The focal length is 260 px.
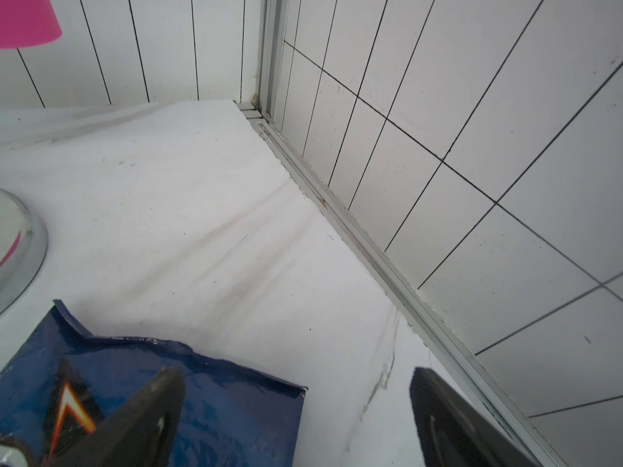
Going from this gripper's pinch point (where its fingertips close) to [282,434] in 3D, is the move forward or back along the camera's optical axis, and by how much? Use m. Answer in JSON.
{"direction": "forward", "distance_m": 0.057}

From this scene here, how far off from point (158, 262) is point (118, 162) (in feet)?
0.502

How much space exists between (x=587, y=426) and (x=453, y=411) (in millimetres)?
247

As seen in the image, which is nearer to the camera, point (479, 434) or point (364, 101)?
point (479, 434)

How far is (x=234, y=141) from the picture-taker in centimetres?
37.8

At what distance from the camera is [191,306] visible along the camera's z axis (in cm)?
20.4

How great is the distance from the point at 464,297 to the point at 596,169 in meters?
0.143

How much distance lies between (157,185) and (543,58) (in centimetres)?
35.1

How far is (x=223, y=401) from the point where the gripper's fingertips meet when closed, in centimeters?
8.3

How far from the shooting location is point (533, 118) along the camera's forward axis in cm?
20.3

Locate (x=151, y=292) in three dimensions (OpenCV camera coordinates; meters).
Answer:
(-0.128, 0.044, 0.203)

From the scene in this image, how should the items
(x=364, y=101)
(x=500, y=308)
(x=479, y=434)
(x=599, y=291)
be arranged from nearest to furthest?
1. (x=479, y=434)
2. (x=599, y=291)
3. (x=500, y=308)
4. (x=364, y=101)

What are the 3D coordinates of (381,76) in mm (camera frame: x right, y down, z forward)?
(78, -165, 298)

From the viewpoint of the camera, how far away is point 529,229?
0.221 m

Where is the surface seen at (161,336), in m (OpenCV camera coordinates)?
(-0.109, 0.070, 0.184)

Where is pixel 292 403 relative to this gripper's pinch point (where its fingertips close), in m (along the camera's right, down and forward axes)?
(-0.009, 0.051, 0.072)

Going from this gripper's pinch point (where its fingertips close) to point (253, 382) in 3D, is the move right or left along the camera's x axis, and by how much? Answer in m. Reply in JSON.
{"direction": "left", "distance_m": 0.034}

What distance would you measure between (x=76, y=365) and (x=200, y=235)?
0.438 ft

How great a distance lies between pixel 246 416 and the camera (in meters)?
0.149

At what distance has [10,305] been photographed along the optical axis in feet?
0.570

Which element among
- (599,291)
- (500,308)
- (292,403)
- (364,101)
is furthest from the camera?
(364,101)

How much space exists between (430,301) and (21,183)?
1.459 ft

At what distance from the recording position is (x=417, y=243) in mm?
311

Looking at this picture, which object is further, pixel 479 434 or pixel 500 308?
pixel 500 308

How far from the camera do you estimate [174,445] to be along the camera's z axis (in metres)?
0.130

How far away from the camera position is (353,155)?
36.1 cm

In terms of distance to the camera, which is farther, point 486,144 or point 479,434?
point 486,144
